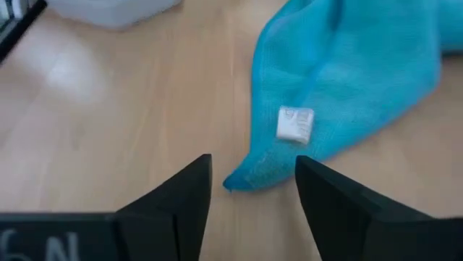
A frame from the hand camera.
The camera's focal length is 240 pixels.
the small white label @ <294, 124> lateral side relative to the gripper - Right
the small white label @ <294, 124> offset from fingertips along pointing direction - 14 mm
